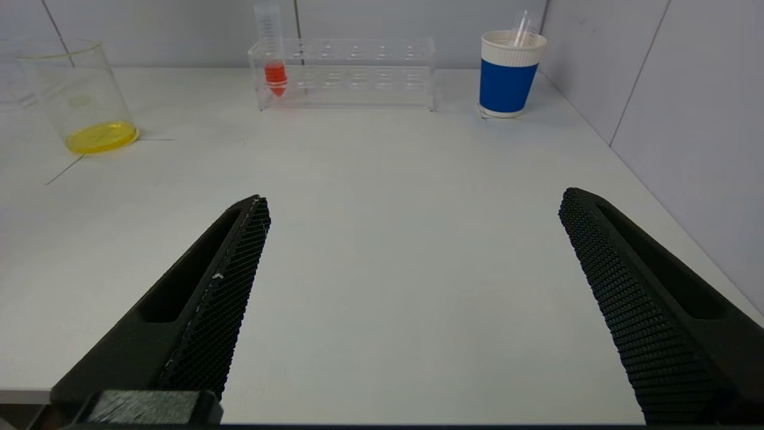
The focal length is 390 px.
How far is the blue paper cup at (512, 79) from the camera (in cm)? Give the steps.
Actual span: about 10.9 cm
Endpoints: (511, 117), (514, 31)
Span in pixels = sqrt((514 - 511)^2 + (117 - 31)^2) = 86 px
Distance = focal length * actual span / span in pixels = 390 * 10.9 / 86 = 49.4 cm
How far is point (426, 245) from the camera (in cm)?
31.8
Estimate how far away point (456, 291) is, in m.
0.279
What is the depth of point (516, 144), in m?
0.450
